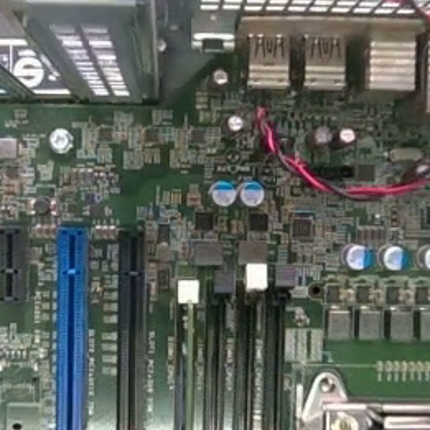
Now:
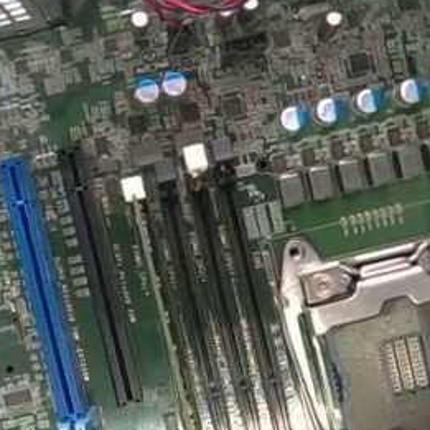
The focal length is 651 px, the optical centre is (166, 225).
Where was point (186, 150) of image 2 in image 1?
[250, 267]
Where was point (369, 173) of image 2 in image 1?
[418, 327]
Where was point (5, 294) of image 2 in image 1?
[32, 352]
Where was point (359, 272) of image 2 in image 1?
[383, 422]
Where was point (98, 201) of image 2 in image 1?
[146, 286]
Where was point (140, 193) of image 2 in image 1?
[195, 297]
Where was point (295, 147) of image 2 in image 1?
[352, 282]
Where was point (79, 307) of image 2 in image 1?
[101, 383]
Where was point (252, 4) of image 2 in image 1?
[349, 136]
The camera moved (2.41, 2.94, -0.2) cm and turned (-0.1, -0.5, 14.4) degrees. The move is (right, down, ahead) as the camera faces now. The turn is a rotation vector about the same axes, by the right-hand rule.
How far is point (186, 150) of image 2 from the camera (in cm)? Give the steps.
Same point in image 1: (250, 267)
Lens distortion: small
Without the rotation = (250, 267) rotated by (0.1, 0.5, -14.4) degrees = (263, 243)
Shift in y = 243 - 150 = 93 px
Pixels from centre = 243 - 225 = 18 px
Depth = (focal length * move down - pixels from centre * move ahead) / shift = (651 * 2.94 - 18 * (-0.2)) / 93 = (1913.94 - (-3.6)) / 93 = 1917.54 / 93 = 20.6 cm
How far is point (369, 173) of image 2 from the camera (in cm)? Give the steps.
Same point in image 1: (418, 327)
Lens distortion: small
Without the rotation = (418, 327) rotated by (0.1, 0.5, -14.4) degrees = (442, 259)
Shift in y = 259 - 173 = 86 px
Pixels from centre = 259 - 225 = 34 px
Depth = (focal length * move down - pixels from centre * move ahead) / shift = (651 * 2.94 - 34 * (-0.2)) / 86 = (1913.94 - (-6.8)) / 86 = 1920.74 / 86 = 22.3 cm
